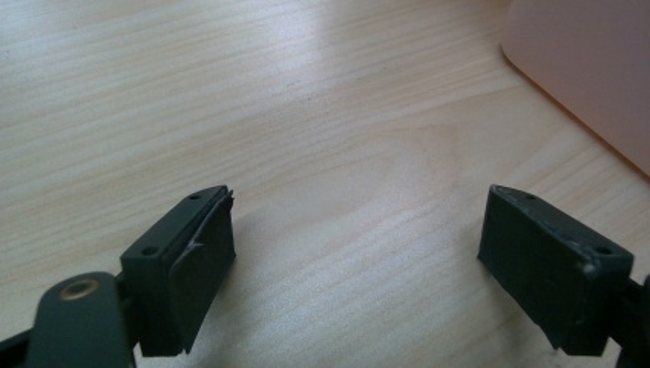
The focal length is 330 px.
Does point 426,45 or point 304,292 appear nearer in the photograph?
point 304,292

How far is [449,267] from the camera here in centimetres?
10.2

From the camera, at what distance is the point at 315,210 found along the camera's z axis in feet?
0.365

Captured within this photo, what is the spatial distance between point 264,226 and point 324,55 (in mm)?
83

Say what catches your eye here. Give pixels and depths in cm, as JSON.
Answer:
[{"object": "pink box", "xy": [590, 69], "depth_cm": 11.5}]

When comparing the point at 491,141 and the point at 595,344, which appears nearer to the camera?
the point at 595,344

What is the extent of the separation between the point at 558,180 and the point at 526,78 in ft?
0.163

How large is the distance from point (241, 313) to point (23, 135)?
0.110 meters

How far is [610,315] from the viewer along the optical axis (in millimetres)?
61

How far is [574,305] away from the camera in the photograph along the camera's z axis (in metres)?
0.062

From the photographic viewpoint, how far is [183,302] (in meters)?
0.062

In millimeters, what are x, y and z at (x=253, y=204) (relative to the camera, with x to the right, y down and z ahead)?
(-24, 7, 112)

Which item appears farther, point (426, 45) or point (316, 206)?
point (426, 45)

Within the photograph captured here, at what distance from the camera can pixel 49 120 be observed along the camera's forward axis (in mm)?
128

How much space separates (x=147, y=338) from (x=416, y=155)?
0.098 meters

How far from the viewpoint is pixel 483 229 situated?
0.298 ft

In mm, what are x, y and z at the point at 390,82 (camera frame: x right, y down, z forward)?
(27, -43, 140)

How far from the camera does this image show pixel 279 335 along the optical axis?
0.093 metres
